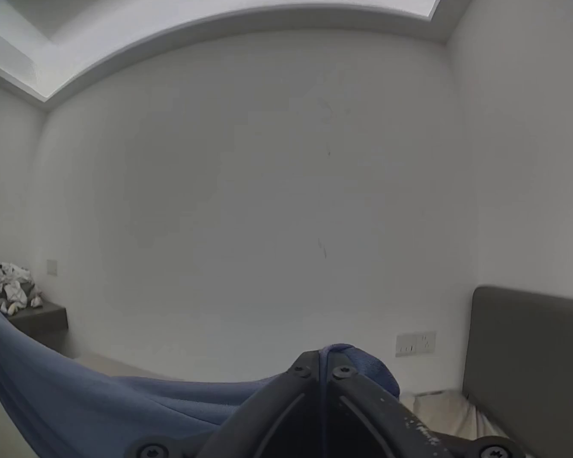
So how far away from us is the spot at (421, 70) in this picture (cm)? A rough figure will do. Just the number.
94
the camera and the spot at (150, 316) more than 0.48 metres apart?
Yes
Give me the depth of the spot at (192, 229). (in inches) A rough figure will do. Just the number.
40
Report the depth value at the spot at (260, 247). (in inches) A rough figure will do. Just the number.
37
